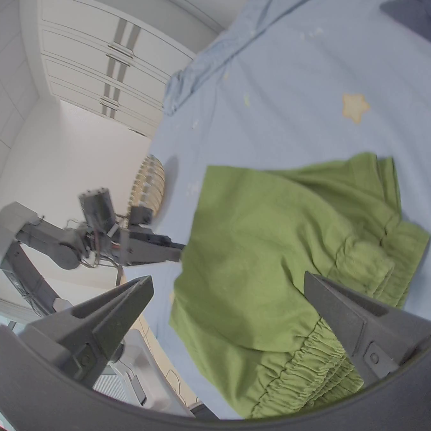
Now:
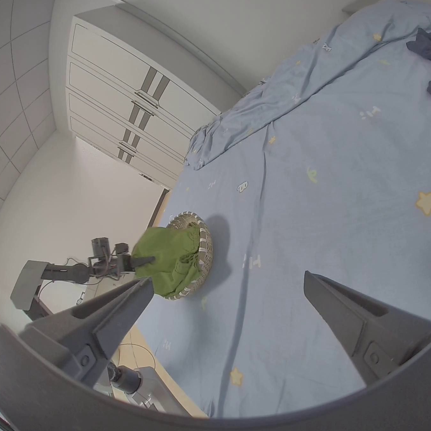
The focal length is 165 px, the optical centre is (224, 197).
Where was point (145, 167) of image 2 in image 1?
[129, 119]
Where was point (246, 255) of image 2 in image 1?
[186, 183]
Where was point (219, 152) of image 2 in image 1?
[186, 94]
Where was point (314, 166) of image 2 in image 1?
[248, 92]
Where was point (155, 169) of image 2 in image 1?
[140, 121]
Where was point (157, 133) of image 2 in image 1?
[135, 83]
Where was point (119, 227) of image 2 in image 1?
[113, 183]
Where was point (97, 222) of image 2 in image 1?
[91, 181]
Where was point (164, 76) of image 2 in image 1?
[135, 25]
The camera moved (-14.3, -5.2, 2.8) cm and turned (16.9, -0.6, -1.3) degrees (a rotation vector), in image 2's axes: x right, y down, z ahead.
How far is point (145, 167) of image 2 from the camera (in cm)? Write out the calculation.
Match in image 1: (129, 119)
Lens distortion: too large to triangulate
Estimated depth: about 209.9 cm
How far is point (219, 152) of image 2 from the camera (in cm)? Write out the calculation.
Match in image 1: (186, 94)
Lens distortion: too large to triangulate
Estimated depth: about 81.6 cm
